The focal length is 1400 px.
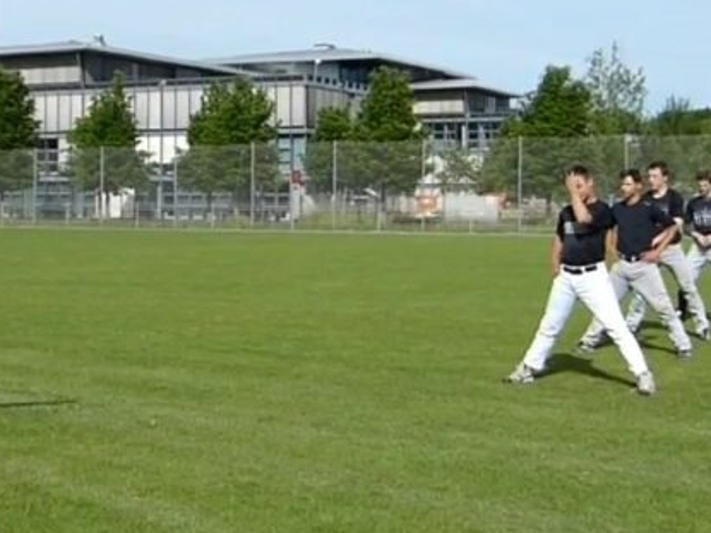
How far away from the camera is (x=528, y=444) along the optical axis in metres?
8.85

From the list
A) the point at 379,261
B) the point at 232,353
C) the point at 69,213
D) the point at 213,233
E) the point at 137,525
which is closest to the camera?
the point at 137,525

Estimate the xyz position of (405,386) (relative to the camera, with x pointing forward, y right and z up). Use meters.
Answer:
(11.40, 0.40, -0.97)

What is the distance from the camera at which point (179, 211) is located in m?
67.0

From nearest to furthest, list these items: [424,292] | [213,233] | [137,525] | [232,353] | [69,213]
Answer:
[137,525]
[232,353]
[424,292]
[213,233]
[69,213]

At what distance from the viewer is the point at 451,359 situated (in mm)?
13381

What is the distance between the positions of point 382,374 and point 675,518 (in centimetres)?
544

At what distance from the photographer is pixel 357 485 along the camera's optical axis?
295 inches

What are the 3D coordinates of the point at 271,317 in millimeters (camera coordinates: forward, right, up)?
(17408, -1045, -638)

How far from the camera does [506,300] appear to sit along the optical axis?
20914mm

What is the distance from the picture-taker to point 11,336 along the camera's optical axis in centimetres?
1497

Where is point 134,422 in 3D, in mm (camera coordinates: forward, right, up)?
(9445, -1491, -1051)

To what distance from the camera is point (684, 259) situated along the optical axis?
52.4 ft

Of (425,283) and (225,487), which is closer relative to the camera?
(225,487)

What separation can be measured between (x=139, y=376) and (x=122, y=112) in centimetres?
6885

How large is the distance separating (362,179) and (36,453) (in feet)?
185

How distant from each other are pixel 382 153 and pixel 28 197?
18613 mm

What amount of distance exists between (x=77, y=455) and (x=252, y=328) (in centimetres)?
781

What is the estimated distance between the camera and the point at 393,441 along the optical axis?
29.0 feet

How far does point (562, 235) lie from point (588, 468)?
13.5ft

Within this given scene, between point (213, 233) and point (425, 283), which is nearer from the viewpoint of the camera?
point (425, 283)

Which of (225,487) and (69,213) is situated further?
(69,213)

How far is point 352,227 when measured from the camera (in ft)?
207
